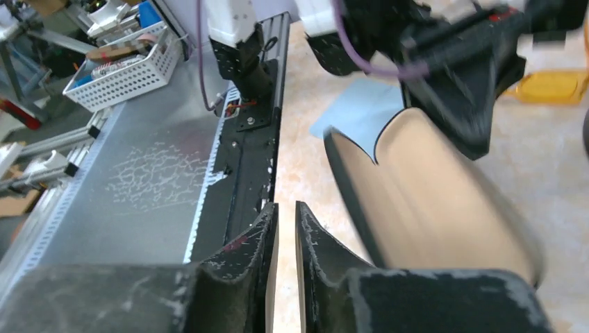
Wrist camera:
Looking down the gripper's axis, the fingertips are behind the light blue cloth located at (367, 105) by 31 centimeters.
The horizontal offset in the image from the tool tip to the light blue cloth located at (367, 105) is 12 centimeters right.
